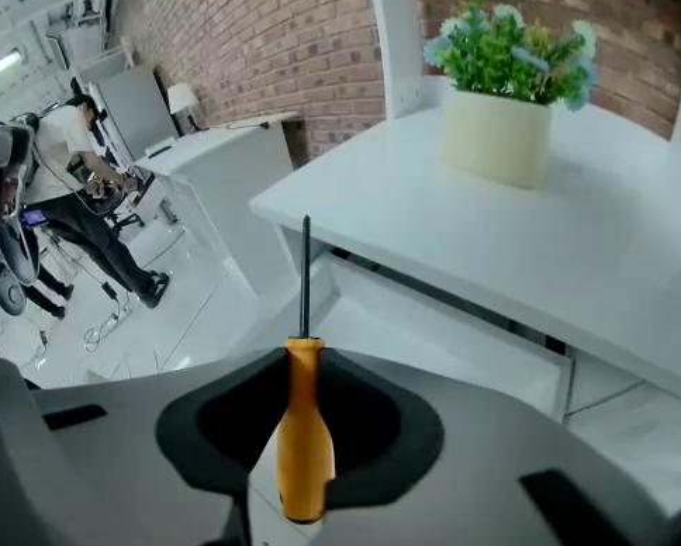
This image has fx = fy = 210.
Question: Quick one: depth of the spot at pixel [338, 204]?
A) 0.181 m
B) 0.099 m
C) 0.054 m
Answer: A)

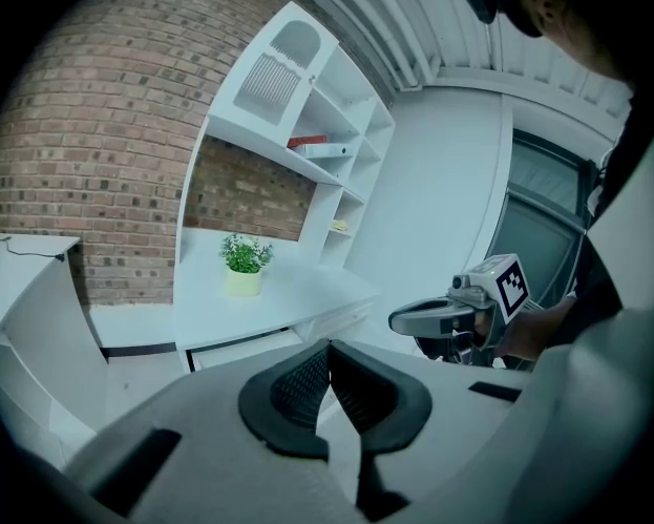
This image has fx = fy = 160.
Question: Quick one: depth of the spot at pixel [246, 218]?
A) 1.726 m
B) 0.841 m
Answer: B)

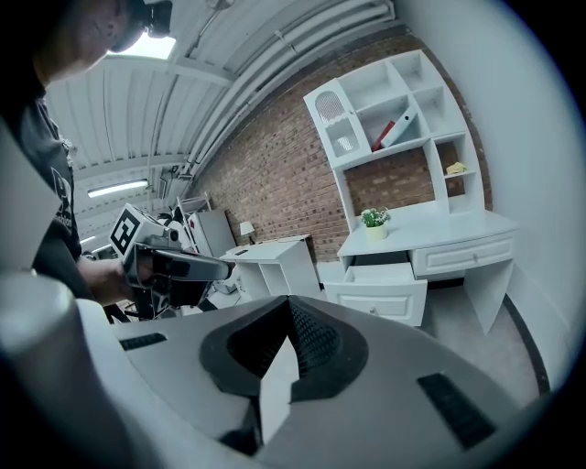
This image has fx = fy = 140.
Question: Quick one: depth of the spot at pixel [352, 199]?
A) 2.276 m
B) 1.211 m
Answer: B)

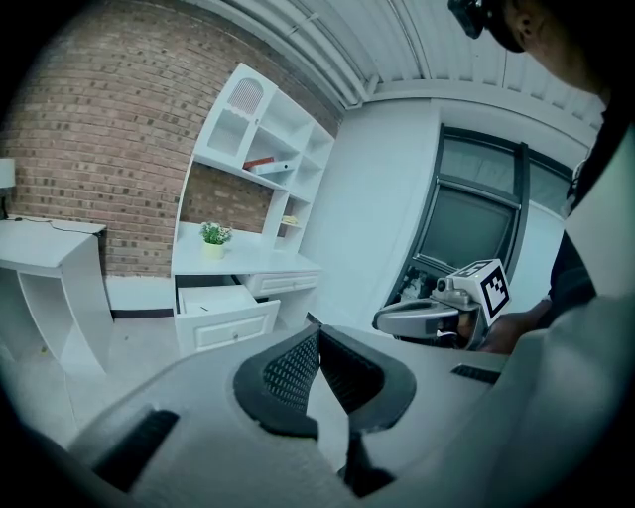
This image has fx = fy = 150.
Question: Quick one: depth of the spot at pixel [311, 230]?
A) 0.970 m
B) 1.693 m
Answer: B)

